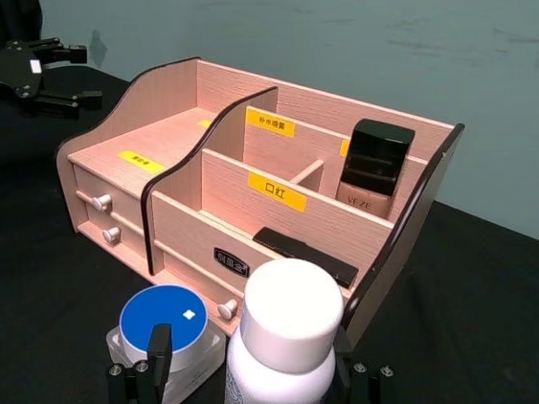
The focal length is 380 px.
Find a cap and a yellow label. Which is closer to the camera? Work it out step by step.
Cap: pixel (293, 303), depth ≈ 13.1 cm
Yellow label: pixel (280, 192), depth ≈ 27.4 cm
Compare the depths: 13.1 < 27.4
Closer to the camera: cap
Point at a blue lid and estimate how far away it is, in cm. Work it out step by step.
Position in the image: (173, 304)
Opposite edges: (121, 318), (207, 318)
Size in pixels = 207 − 121 = 86 px
True size ≈ 5.3 cm
Depth = focal length × true size / size in pixels = 380 × 5.3 / 86 = 23.4 cm
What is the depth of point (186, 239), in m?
0.277
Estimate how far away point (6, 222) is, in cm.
38.6
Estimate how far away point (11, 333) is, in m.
0.279
